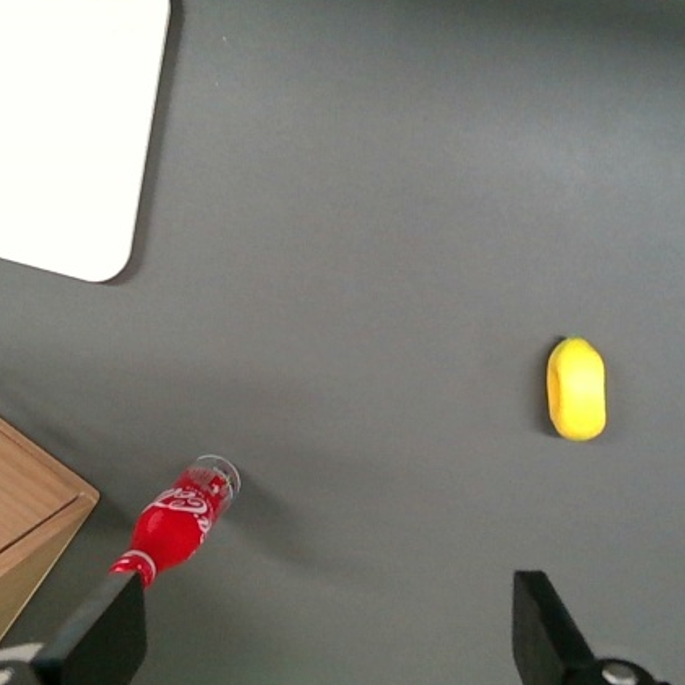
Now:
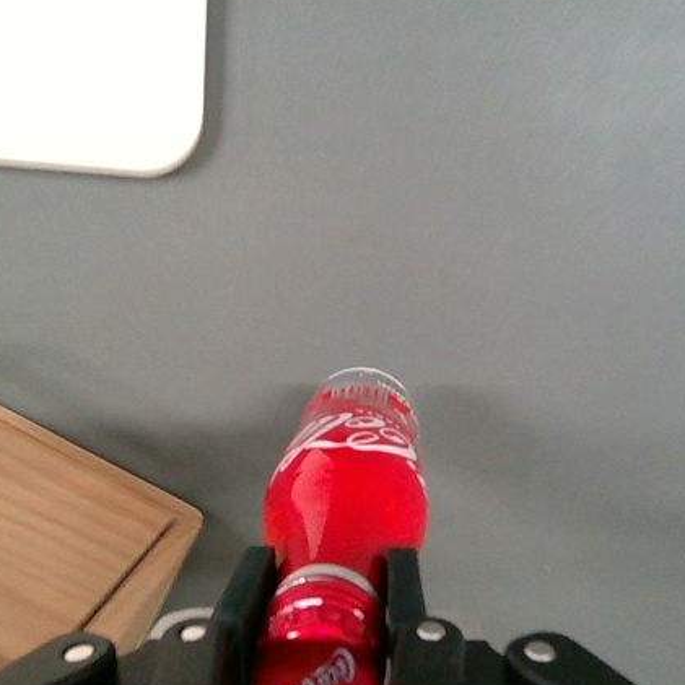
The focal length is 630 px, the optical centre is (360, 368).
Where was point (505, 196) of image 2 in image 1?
[311, 330]
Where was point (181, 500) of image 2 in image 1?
[88, 483]
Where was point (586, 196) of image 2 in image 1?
[361, 338]
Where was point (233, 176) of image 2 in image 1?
[146, 290]
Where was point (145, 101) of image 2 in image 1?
[97, 237]
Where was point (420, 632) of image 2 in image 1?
on the gripper
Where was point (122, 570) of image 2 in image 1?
[35, 523]
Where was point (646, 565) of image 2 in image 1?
[382, 577]
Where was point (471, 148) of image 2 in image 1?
[293, 298]
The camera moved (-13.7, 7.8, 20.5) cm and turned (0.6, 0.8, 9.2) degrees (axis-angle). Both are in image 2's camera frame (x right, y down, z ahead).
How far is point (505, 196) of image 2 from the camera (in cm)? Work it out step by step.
Same point in image 1: (311, 330)
Lens distortion: small
Without the rotation = (311, 330) rotated by (-0.6, -0.8, -9.2) degrees = (297, 346)
Shift in x = 297 − 505 = -208 px
Pixels from centre = 297 − 360 = -63 px
Depth = (focal length × move right − pixels from centre × move ahead) / shift = (630 × (-13.7) − (-63) × 20.5) / (-208) = (-8631 − (-1291.5)) / (-208) = -7339.5 / (-208) = 35.3 cm
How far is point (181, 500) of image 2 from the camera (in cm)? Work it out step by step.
Same point in image 1: (88, 483)
Lens distortion: small
Without the rotation = (88, 483) rotated by (-0.6, -0.8, -9.2) degrees = (100, 534)
Shift in x = 100 − 181 = -81 px
Pixels from centre = 100 − 360 = -260 px
Depth = (focal length × move right − pixels from centre × move ahead) / shift = (630 × (-13.7) − (-260) × 20.5) / (-81) = (-8631 − (-5330)) / (-81) = -3301 / (-81) = 40.8 cm
